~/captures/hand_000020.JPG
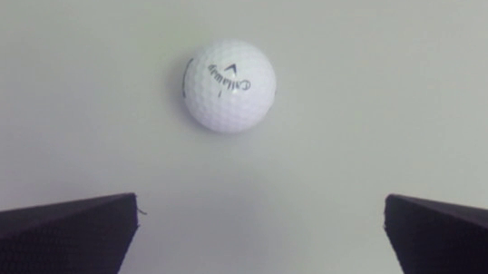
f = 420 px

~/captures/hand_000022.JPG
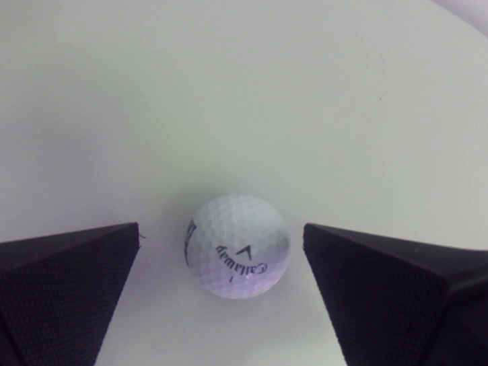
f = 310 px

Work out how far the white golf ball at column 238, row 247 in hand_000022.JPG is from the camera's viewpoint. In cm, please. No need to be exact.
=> 10 cm
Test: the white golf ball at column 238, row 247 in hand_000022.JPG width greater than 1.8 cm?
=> yes
